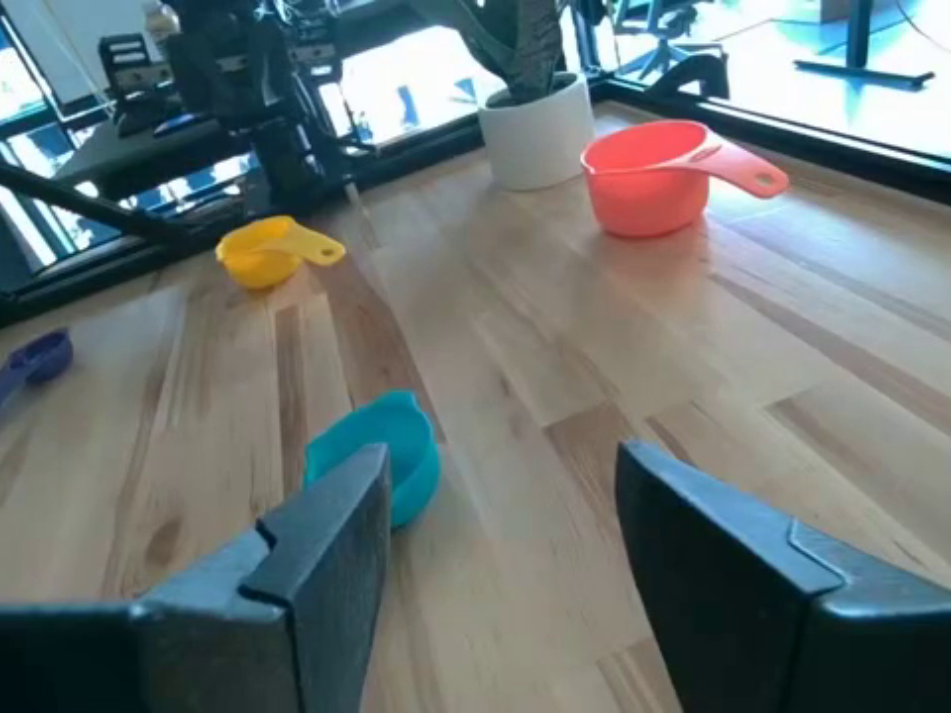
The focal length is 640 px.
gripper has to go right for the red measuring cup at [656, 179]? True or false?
True.
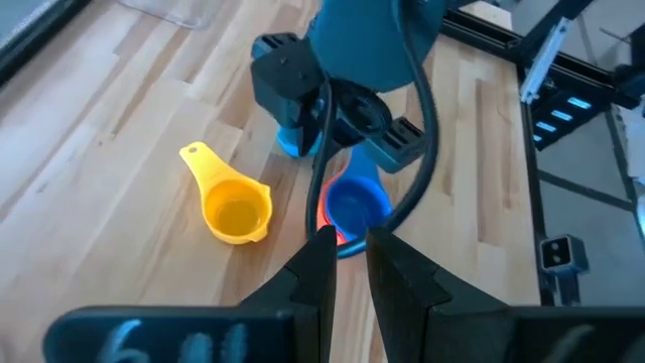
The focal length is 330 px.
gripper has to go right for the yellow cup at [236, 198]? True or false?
False.
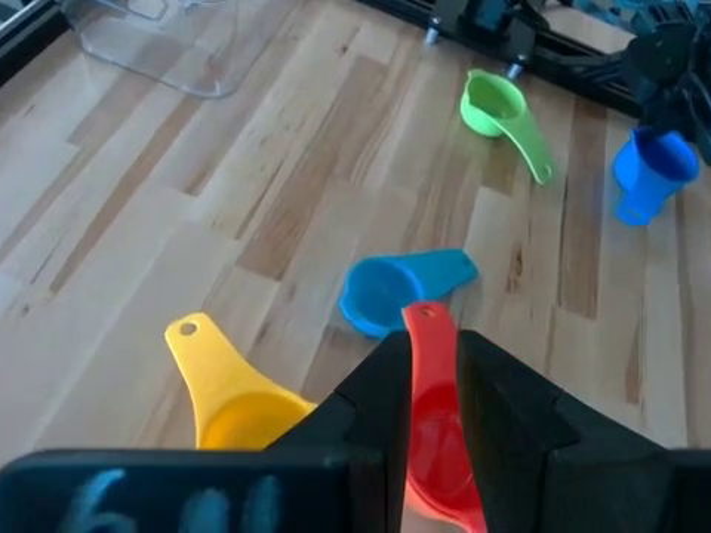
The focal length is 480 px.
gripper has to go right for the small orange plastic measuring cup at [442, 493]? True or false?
True.
